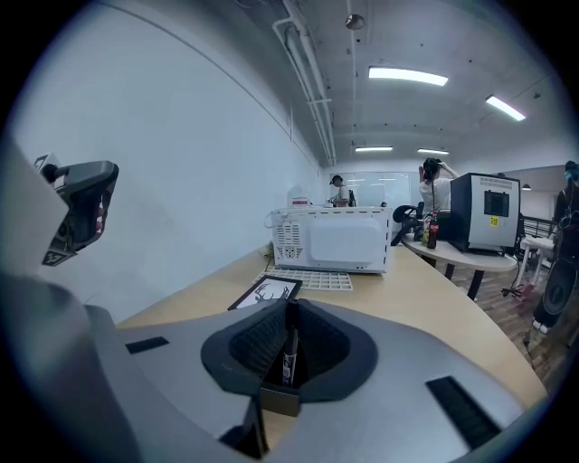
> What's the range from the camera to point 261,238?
Estimated at 127.6 cm.
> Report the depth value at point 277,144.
About 152.8 cm from the camera.
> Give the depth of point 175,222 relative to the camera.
About 53.2 cm.
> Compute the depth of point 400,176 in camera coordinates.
427.3 cm.
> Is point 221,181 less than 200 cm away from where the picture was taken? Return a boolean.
True
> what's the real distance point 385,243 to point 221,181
Best guess: 94.6 cm.
